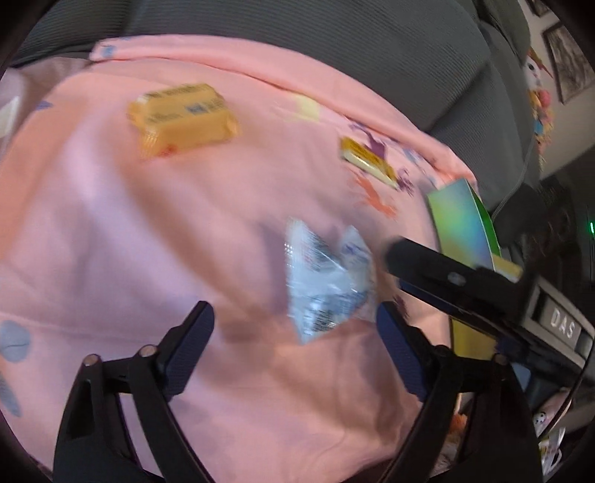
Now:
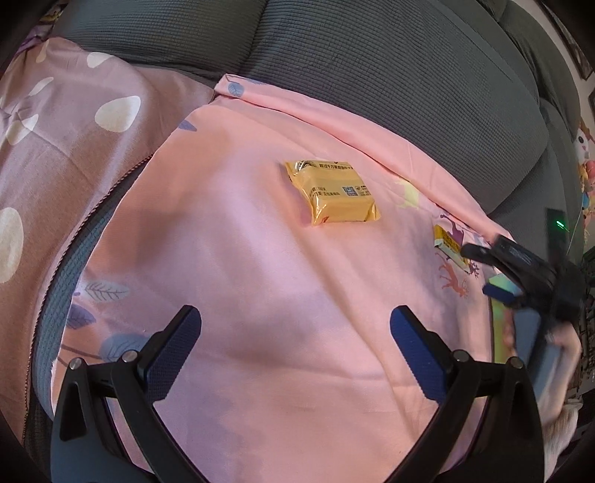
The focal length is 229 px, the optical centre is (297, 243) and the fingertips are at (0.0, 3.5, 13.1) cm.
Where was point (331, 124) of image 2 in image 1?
[205, 54]
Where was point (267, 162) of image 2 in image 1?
[118, 111]
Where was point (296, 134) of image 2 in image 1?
[159, 73]
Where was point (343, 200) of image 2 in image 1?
[185, 120]
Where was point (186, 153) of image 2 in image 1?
[41, 132]
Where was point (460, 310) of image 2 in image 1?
[386, 232]
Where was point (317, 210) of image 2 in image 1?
[151, 140]
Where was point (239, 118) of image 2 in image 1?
[101, 78]
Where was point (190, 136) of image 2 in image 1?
[46, 114]
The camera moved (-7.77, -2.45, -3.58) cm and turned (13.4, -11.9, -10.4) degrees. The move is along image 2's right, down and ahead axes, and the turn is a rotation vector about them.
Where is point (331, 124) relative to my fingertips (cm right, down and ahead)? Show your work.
Same point in image 1: (205, 54)
Lens distortion: too large to triangulate
Depth by eye ~ 29.4 cm
Right of the camera ~ 4.8 cm
Down from the camera ~ -17.1 cm
From the fingertips = (right, down, depth) - fingertips = (4.8, -17.1, 29.4) - (0.0, 3.5, 13.1) = (4.8, -20.6, 16.3) cm
Would the fingertips close on that exact spot? no
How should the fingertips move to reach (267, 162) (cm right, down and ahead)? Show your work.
Same point in image 1: (118, 111)
Lens distortion: too large to triangulate
Depth by eye ~ 22.2 cm
Right of the camera ~ -3.1 cm
Down from the camera ~ -8.3 cm
From the fingertips = (right, down, depth) - fingertips = (-3.1, -8.3, 22.2) - (0.0, 3.5, 13.1) = (-3.1, -11.8, 9.1) cm
Would the fingertips close on that exact spot? no
